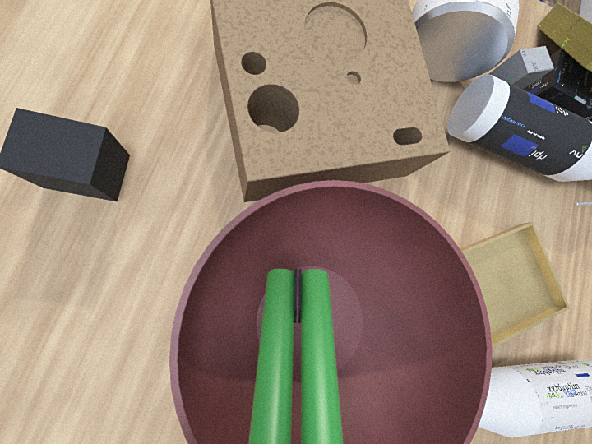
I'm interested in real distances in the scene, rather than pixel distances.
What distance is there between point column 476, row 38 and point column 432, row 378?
26.1 centimeters

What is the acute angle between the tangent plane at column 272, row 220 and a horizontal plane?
67°

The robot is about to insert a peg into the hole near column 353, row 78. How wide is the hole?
1.1 centimeters

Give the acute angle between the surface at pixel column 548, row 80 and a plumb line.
0°

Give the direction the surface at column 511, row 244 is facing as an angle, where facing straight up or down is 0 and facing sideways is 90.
0°

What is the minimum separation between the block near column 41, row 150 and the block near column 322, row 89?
7.9 centimeters

